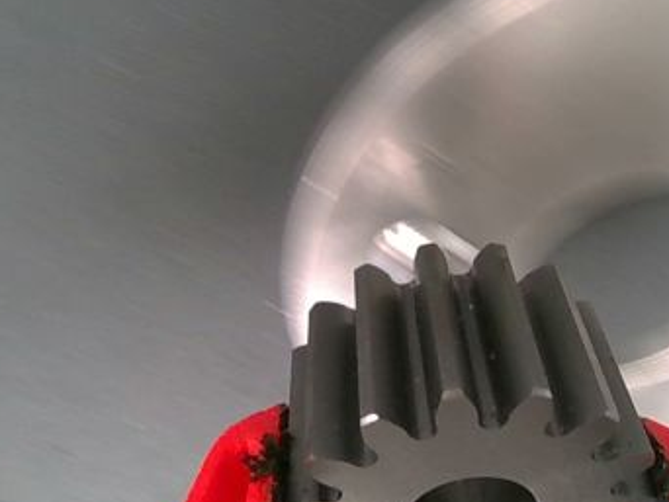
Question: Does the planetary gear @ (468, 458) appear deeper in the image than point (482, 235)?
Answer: No

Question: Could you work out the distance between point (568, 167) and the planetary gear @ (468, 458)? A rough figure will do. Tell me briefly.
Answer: Somewhere around 7 cm.

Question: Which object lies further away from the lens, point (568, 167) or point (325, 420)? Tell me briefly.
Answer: Farther: point (568, 167)

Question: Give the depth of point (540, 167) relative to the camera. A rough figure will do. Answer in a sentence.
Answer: I'd say 13 cm.

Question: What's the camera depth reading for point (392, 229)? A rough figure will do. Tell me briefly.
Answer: About 14 cm.

